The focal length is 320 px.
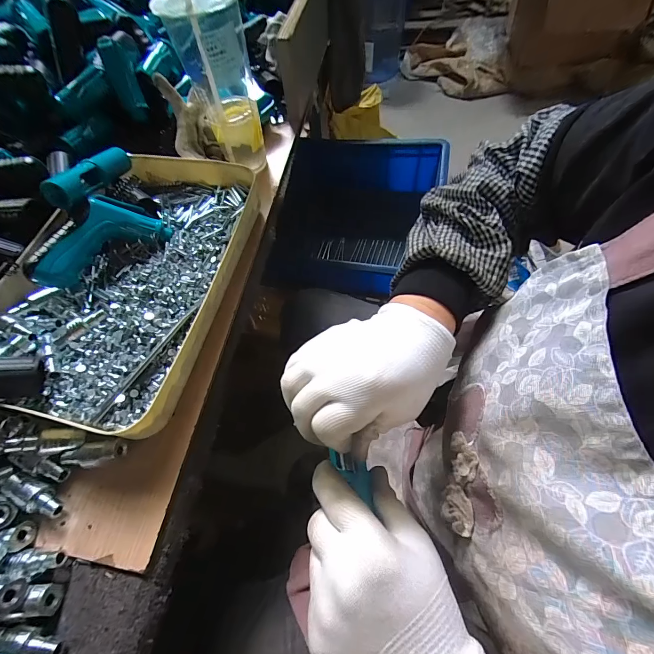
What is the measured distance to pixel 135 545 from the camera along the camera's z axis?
0.25 metres

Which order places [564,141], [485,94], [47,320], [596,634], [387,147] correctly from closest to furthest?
[596,634] < [564,141] < [47,320] < [387,147] < [485,94]

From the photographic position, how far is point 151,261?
1.187 ft

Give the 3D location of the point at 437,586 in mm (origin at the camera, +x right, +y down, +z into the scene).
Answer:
(64, 150, 186)

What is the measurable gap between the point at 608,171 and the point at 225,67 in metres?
0.37

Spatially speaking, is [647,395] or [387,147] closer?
[647,395]

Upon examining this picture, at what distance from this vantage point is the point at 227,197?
40.3cm

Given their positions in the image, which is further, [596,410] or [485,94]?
[485,94]

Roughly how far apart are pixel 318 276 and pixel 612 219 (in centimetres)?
57.1

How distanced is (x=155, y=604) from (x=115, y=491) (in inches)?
3.59

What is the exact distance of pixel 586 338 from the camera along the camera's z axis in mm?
173

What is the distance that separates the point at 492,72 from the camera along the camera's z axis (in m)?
1.53

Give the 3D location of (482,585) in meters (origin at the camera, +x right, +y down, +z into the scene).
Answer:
(0.097, 0.162, 0.201)

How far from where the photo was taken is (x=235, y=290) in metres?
0.38

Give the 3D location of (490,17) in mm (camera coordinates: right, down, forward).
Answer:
(817, -1548, 1603)

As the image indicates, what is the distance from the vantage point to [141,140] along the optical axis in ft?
1.55

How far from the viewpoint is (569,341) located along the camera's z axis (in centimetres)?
18.1

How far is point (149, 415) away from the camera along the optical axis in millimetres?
262

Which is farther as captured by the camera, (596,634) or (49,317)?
(49,317)

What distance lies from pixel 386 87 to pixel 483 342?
1852mm

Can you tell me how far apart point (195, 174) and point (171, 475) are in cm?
35.9

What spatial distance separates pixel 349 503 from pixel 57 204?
0.40m

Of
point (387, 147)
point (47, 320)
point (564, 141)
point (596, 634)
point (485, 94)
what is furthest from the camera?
point (485, 94)
